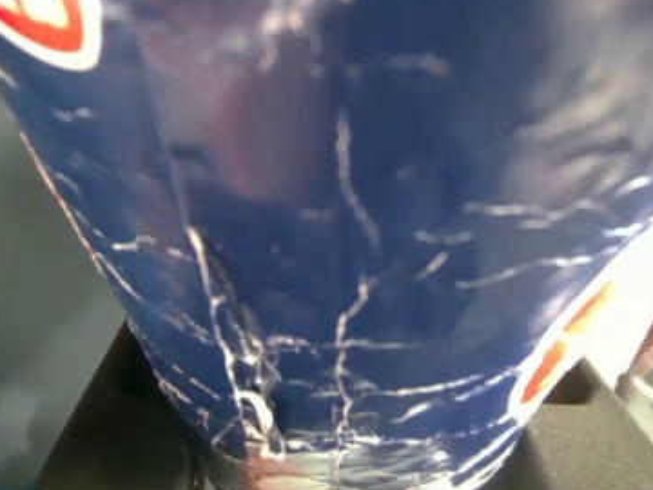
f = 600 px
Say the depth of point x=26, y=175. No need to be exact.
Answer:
Depth: 32 centimeters.
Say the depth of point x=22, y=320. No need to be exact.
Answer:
Depth: 28 centimeters.
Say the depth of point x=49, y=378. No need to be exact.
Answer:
Depth: 27 centimeters.
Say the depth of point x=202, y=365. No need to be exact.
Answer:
Depth: 7 centimeters.
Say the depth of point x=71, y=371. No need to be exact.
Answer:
Depth: 27 centimeters.
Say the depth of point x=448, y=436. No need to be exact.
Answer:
Depth: 7 centimeters.
